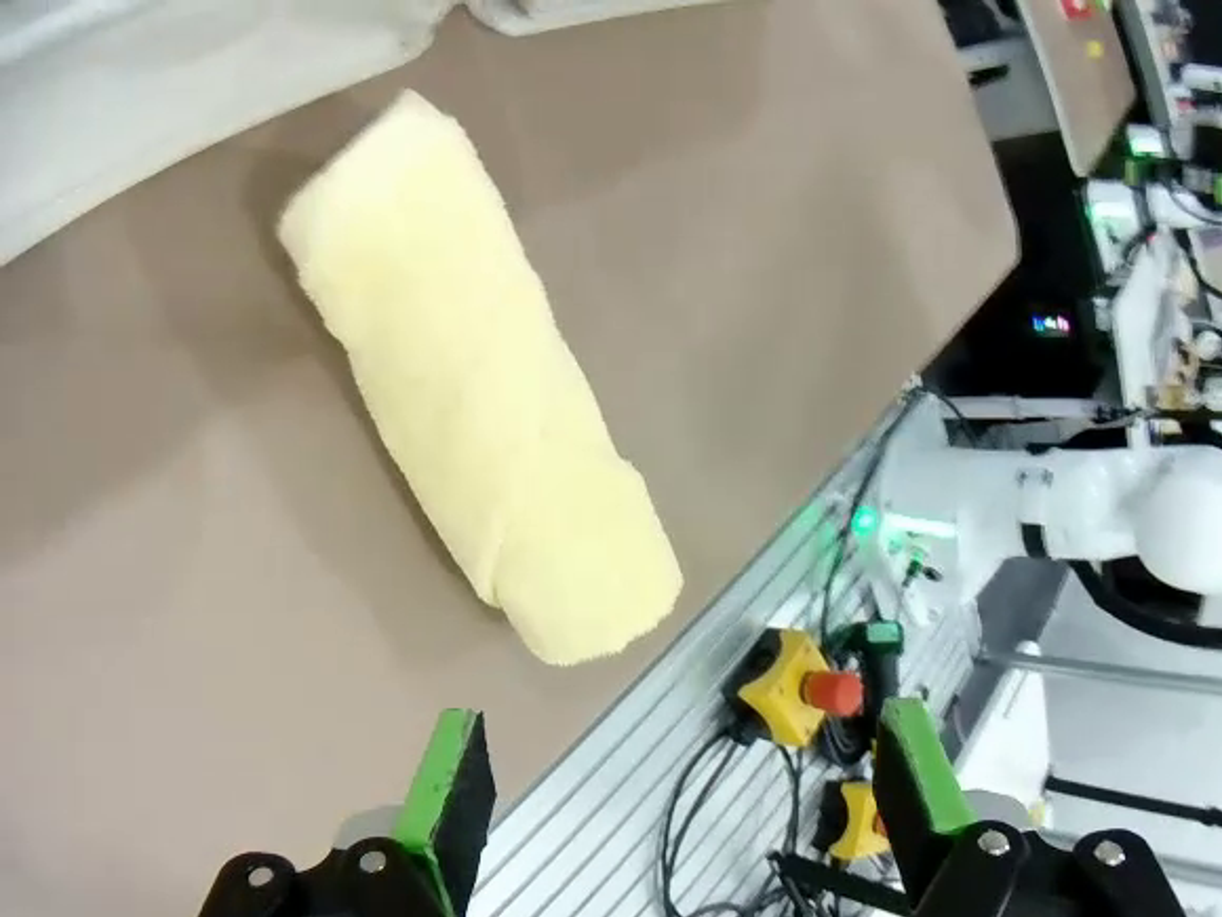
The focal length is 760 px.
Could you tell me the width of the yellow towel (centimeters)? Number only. 7.6
